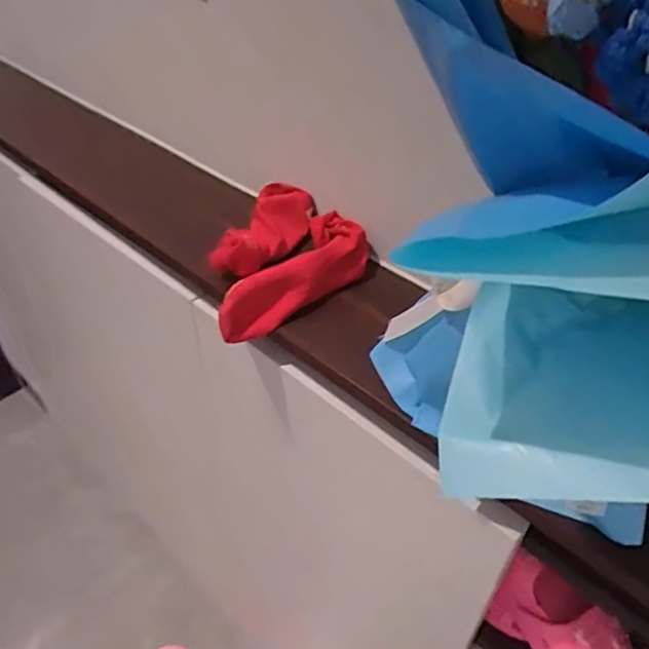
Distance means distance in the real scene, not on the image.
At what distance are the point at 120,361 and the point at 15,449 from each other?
1.206 ft

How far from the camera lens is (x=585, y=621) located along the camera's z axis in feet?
1.811

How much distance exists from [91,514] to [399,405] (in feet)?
4.097

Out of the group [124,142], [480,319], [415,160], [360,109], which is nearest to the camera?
[480,319]

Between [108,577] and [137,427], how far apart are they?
36.0cm

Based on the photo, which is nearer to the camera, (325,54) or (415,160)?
(325,54)

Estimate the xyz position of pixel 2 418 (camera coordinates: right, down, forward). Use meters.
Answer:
(-0.878, 0.256, 1.614)

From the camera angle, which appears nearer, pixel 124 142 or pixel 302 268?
pixel 302 268

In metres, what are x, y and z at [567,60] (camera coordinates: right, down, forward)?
(0.118, -0.129, 0.288)

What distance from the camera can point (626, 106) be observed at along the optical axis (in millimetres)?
233

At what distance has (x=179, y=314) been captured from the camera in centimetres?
144.3

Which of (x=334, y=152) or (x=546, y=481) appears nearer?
(x=546, y=481)

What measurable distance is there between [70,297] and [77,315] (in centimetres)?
8.0

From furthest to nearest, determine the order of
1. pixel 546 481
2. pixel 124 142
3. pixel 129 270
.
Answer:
pixel 129 270 → pixel 124 142 → pixel 546 481

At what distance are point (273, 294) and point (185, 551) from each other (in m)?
1.009

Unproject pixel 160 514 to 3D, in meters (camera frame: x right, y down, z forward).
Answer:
(-0.402, 0.467, 1.452)

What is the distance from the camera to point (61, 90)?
2.977ft

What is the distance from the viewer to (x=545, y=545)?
0.484m

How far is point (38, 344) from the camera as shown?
154.6cm

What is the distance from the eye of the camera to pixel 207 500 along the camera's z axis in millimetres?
1409

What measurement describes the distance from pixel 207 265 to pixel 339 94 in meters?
0.222

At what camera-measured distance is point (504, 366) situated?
1.024ft

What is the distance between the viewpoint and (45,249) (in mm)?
1269
